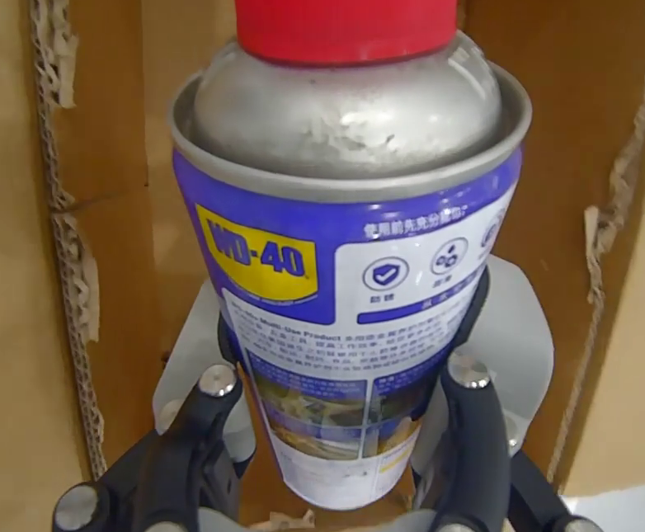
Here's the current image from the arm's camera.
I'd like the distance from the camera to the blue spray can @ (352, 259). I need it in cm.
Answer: about 6.4 cm
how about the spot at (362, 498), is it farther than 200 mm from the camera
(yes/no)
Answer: no
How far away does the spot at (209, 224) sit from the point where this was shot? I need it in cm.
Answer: about 7.1 cm
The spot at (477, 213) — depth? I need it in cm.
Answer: about 6.5 cm
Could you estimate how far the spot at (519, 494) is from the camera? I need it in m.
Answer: about 0.075 m
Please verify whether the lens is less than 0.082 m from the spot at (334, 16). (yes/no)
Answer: yes
